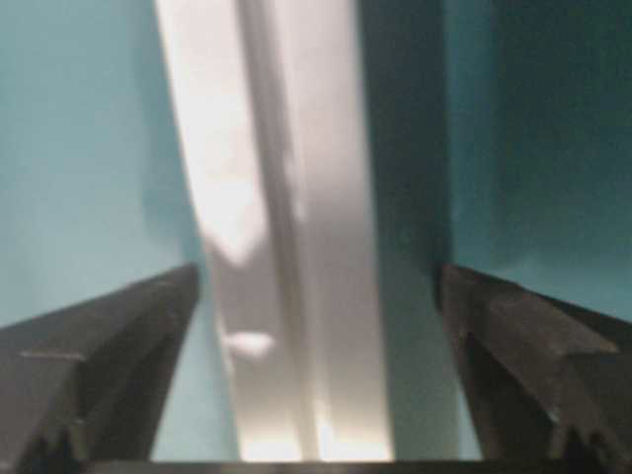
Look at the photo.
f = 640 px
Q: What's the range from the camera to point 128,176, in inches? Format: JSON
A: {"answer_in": 6.4}
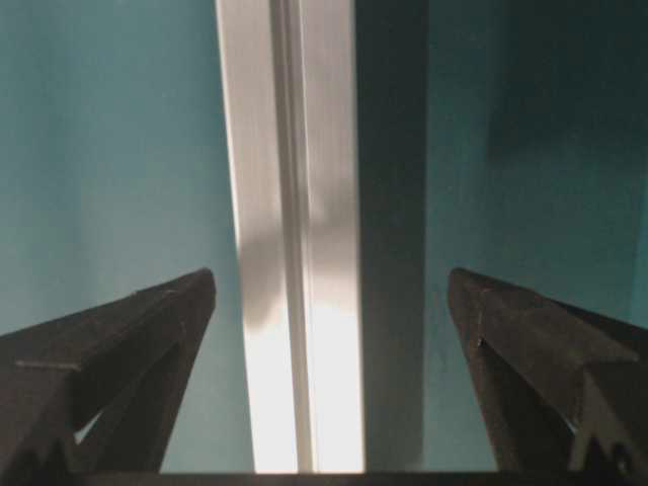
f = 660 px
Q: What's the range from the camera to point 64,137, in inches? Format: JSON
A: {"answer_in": 8.1}
